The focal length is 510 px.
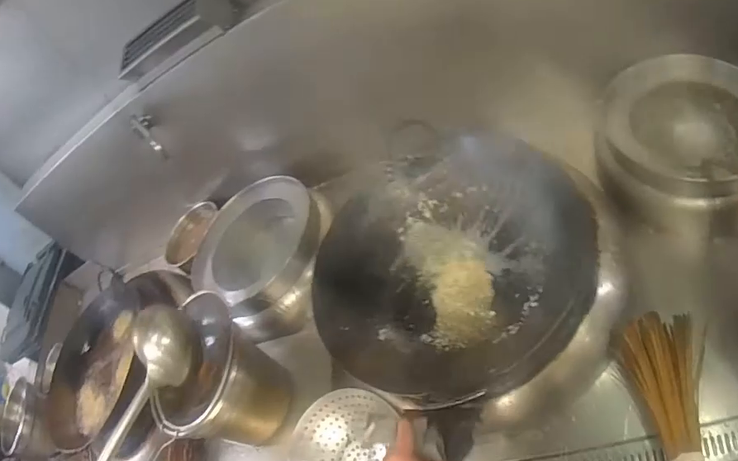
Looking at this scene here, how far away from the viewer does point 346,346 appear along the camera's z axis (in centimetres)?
73.5

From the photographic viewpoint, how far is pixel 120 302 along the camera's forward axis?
1.16m

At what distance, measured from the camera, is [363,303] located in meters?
0.81

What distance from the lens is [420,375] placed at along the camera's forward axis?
704 mm

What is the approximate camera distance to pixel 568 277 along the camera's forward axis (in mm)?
655

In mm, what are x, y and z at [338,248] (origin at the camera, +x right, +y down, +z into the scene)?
(-52, 29, 854)

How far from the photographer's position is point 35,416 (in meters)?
1.19

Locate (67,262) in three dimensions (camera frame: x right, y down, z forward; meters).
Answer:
(-1.248, 0.055, 1.811)

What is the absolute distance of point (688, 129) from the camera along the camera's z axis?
0.70m

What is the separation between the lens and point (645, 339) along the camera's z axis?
0.62 metres

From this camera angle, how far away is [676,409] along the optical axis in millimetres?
541
